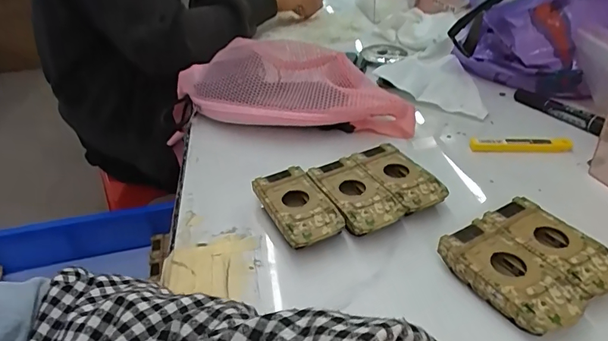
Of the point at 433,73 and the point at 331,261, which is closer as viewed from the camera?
the point at 331,261

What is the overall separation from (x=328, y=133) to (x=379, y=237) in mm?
180

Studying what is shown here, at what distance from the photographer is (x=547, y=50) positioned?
0.545 meters

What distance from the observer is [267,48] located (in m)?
0.528

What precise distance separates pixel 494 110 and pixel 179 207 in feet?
1.285

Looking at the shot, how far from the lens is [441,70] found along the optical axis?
603 mm

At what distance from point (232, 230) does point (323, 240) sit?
0.088 meters

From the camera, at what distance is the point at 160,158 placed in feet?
2.883

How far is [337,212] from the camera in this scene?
0.376 m

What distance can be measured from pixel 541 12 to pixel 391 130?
0.756ft

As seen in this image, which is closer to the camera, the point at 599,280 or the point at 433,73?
the point at 599,280

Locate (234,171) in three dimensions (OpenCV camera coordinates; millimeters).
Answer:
(-73, 1, 464)

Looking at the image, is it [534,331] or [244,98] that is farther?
[244,98]

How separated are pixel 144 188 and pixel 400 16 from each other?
0.641 metres

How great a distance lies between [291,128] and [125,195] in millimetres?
648

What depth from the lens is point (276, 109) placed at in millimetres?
506

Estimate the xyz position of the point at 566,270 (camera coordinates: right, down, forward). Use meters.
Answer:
(0.186, 0.071, 0.312)

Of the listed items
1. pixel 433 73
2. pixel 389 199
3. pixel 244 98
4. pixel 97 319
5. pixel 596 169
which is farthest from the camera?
pixel 433 73

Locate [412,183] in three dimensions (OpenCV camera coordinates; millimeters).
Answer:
(99, 12, 403)

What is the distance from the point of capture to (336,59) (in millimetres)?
555

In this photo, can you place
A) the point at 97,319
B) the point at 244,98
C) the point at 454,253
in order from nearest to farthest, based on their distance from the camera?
1. the point at 97,319
2. the point at 454,253
3. the point at 244,98

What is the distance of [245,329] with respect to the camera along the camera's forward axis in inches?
6.90

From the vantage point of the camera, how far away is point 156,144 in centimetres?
84.1
